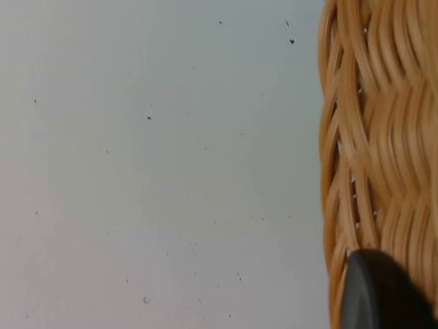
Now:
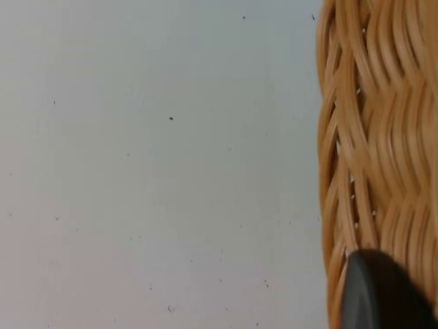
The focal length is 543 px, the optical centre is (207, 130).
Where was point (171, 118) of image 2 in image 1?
[148, 118]
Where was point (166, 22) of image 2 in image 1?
[145, 25]
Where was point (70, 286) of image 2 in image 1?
[49, 279]
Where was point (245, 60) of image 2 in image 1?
[221, 63]
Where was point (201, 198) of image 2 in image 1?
[177, 195]
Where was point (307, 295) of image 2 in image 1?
[278, 289]
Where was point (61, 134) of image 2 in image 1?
[42, 132]
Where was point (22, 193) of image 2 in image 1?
[3, 188]
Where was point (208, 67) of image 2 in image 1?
[185, 69]
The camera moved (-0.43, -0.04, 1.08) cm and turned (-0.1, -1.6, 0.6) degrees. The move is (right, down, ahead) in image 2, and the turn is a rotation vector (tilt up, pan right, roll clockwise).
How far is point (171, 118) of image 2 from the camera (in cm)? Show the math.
In image 1: (148, 118)
Lens distortion: small
Corrected for the turn = (148, 118) rotated by (0.1, 1.6, -0.6) degrees = (163, 118)
Parallax in x = 163 - 171 = -8 px, too small to triangulate
Depth by eye ≈ 25.7 cm
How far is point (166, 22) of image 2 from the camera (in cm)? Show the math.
In image 1: (145, 25)
Lens distortion: small
Corrected for the turn = (145, 25) rotated by (0.1, 1.6, -0.6) degrees = (159, 25)
Parallax in x = 159 - 166 = -7 px, too small to triangulate
Depth by eye ≈ 26.5 cm
